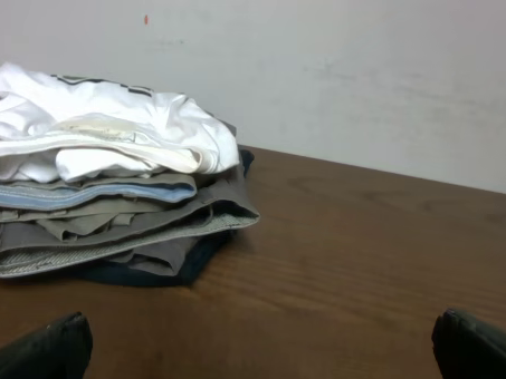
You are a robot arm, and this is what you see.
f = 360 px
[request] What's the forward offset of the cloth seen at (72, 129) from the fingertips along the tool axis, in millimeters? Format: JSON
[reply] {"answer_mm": 229}
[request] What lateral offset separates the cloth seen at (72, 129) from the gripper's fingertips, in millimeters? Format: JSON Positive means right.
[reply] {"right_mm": -162}
